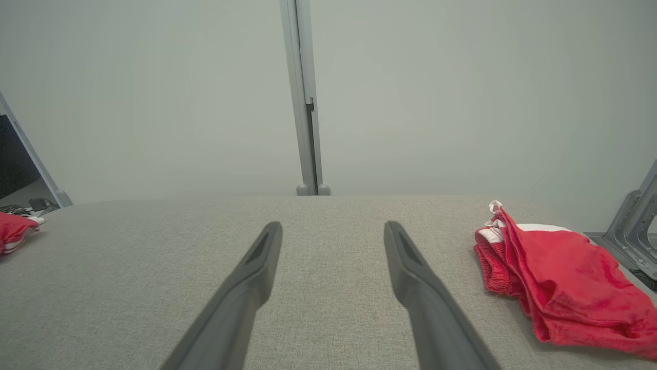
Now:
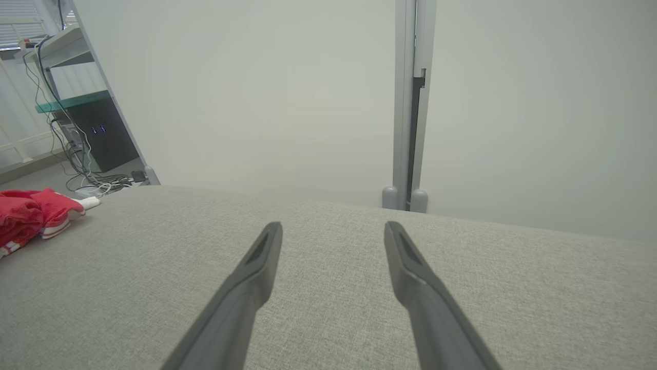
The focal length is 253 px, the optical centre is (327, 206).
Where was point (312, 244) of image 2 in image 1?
[245, 219]
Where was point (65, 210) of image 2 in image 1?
[25, 227]
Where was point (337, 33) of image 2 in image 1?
[245, 69]
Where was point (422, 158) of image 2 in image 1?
[321, 160]
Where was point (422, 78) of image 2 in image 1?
[311, 104]
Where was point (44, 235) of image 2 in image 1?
[6, 250]
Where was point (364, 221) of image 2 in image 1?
[278, 203]
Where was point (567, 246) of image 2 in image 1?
[387, 200]
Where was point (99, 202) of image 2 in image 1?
[44, 220]
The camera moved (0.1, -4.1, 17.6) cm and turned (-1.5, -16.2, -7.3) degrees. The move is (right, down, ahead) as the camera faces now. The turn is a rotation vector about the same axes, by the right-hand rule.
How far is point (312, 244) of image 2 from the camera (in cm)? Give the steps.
In image 1: (245, 219)
Lens distortion: small
Without the rotation = (245, 219) rotated by (1.5, 16.2, 7.3) degrees = (319, 206)
Disparity in y = 206 - 244 = -38 px
Pixels from centre = 206 - 206 = 0 px
Depth = (focal length × move down - pixels from centre × move ahead) / disparity = (253 × (-4.1) - 0 × 17.6) / (-38) = (-1037.3 - 0) / (-38) = -1037.3 / (-38) = 27.3 cm
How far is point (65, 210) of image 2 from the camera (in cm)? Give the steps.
In image 1: (25, 227)
Lens distortion: too large to triangulate
Estimated depth ≈ 35.6 cm
